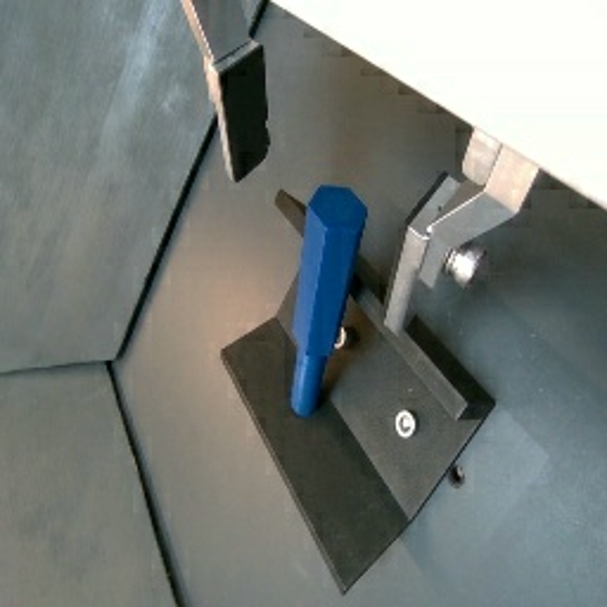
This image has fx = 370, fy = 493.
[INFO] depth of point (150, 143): 12.6 inches
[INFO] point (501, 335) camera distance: 6.5 inches
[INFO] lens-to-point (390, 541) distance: 6.7 inches
